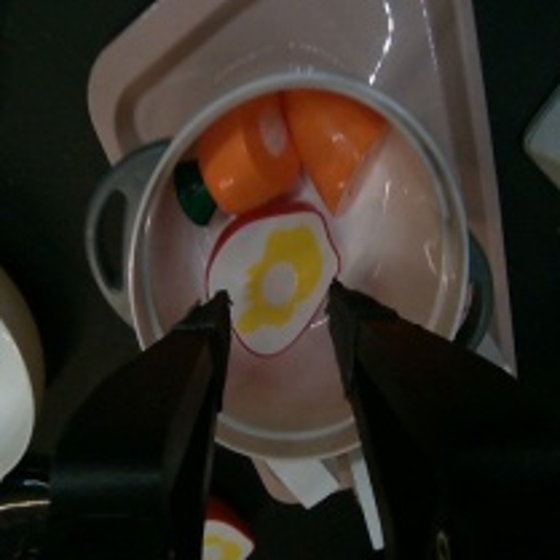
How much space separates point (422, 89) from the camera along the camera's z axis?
18.9 cm

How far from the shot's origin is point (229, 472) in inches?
10.30

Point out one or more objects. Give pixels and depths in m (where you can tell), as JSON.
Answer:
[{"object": "pinkish tray", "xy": [411, 14], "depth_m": 0.177}, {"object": "pot", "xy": [156, 253]}]

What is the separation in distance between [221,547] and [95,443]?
0.21 m

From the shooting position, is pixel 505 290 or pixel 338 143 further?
pixel 505 290

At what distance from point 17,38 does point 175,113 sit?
69 mm

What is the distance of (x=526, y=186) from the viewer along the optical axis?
0.692 ft

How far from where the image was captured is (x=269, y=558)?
0.965 feet

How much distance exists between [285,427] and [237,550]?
0.435 ft

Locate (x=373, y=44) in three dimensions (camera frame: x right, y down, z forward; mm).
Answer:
(40, -76, 181)

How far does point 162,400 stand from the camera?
0.267 ft

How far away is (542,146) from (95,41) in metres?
0.20

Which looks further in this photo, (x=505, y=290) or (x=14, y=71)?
(x=505, y=290)

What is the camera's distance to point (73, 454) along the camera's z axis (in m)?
0.07

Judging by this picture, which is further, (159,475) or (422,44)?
(422,44)

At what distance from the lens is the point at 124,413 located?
0.08m

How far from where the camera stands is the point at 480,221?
0.677ft

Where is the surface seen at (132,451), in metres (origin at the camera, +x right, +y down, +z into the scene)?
(-0.025, 0.022, 0.070)
